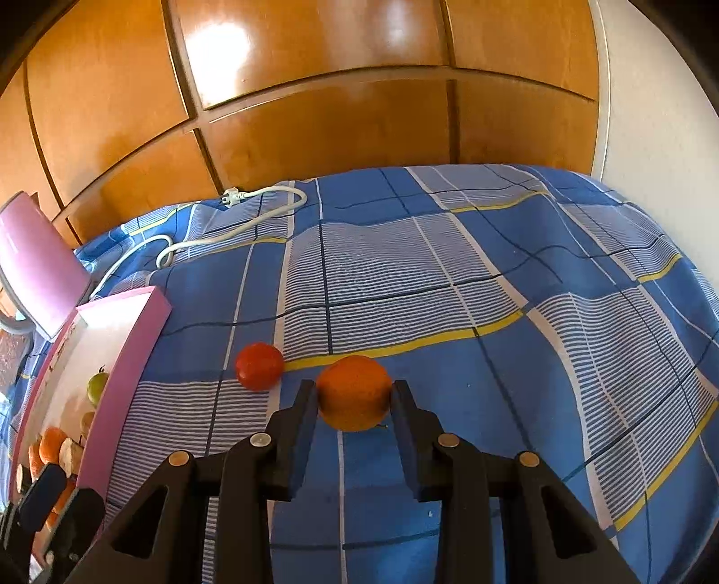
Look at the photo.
Estimate the real-world distance between the surface at x=366, y=239 and the surface at x=157, y=362.
Options: 22 centimetres | 15 centimetres
Answer: 22 centimetres
How long would a straight line from the surface at x=161, y=396 to the surface at x=281, y=128 be?
Options: 27 centimetres | 38 centimetres | 53 centimetres | 75 centimetres
Answer: 38 centimetres
In the actual world, the surface at x=560, y=405 is how far from the surface at x=153, y=148?
Options: 58 centimetres | 131 centimetres | 38 centimetres | 87 centimetres
Answer: 58 centimetres
Between the surface at x=560, y=405 and the surface at x=157, y=362, which is at greater depth?
Options: the surface at x=157, y=362 | the surface at x=560, y=405
Answer: the surface at x=157, y=362
Okay, the surface at x=153, y=148 versus the surface at x=366, y=239: which one's closer to the camera?
Options: the surface at x=153, y=148 | the surface at x=366, y=239
Answer: the surface at x=366, y=239
Say the depth of the surface at x=281, y=128.
Options: 20 centimetres | 33 centimetres
Answer: 33 centimetres
the depth at the surface at x=161, y=396?
Options: 65 centimetres | 16 centimetres | 26 centimetres | 41 centimetres
Answer: 16 centimetres
